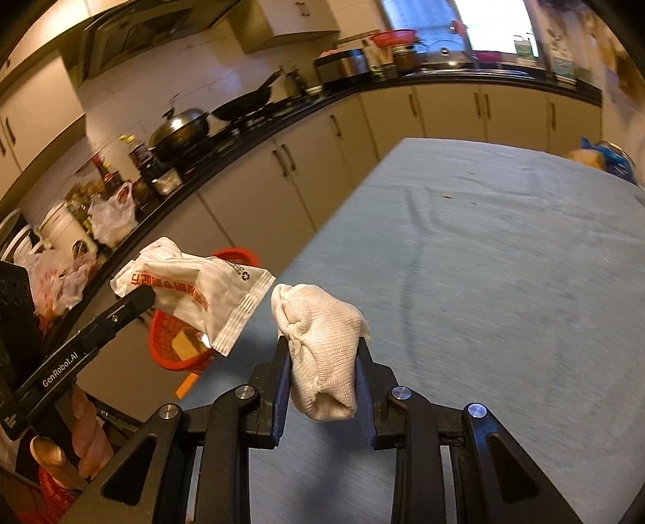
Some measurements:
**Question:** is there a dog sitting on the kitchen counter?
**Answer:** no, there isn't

**Question:** Please verify whether the lens is less than 0.12 m from the spot at pixel (394, 344). True or false?
**Answer:** false

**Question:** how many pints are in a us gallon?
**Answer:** there are 8 pints in a us gallon.

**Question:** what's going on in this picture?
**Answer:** a black gripper holds a bunched-up white cloth over a blue-covered table in a kitchen, while a hand-held tool at the left grips a white packet.

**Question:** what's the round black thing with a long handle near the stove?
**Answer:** a frying pan

**Question:** The spot at pixel (437, 203) or the spot at pixel (338, 366), which one's closer?
**Answer:** spot at pixel (338, 366)

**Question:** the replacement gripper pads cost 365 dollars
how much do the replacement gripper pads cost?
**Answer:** 365 dollars

